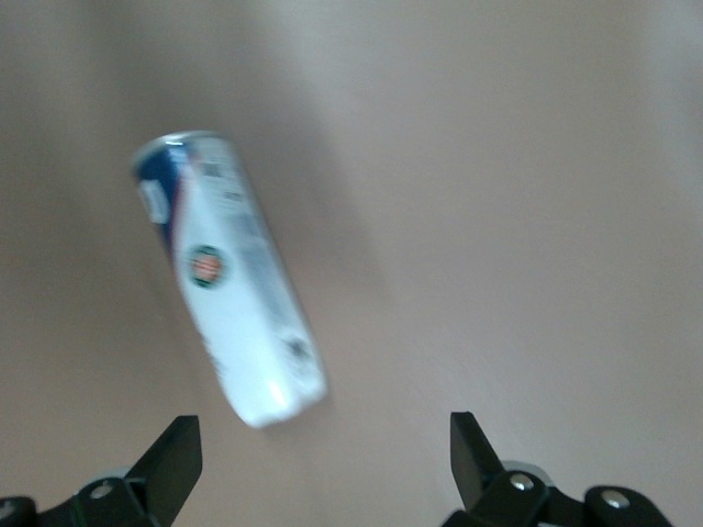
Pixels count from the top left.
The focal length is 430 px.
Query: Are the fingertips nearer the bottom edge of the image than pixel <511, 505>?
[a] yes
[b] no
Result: [b] no
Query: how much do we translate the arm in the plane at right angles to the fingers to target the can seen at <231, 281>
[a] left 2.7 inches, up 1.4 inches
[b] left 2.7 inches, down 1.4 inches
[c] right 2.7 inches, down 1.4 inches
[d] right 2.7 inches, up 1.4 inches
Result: [a] left 2.7 inches, up 1.4 inches
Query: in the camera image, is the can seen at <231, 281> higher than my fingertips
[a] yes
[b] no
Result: [a] yes
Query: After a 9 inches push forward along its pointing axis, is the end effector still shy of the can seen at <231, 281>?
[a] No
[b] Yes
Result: [a] No
